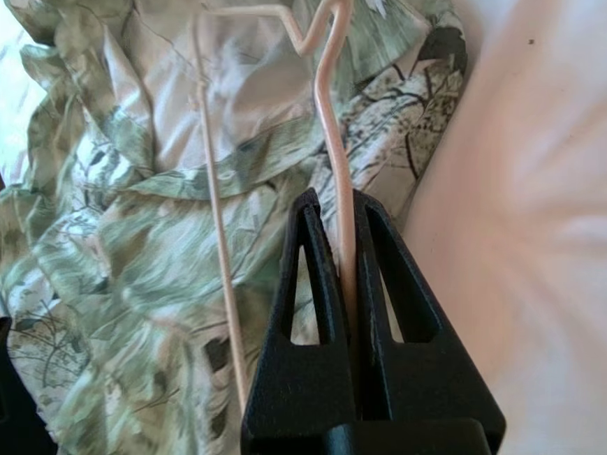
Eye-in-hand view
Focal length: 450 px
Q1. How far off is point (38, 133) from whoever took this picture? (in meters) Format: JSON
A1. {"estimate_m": 0.518}

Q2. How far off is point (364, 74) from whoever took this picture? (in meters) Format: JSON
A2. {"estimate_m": 0.190}

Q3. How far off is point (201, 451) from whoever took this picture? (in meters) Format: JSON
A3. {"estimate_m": 0.270}

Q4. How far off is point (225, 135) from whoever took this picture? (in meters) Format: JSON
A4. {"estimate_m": 0.270}

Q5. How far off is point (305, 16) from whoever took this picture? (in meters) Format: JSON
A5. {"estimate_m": 0.235}

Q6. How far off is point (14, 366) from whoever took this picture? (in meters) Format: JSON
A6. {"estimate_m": 0.467}

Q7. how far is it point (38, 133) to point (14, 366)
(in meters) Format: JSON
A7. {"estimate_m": 0.260}

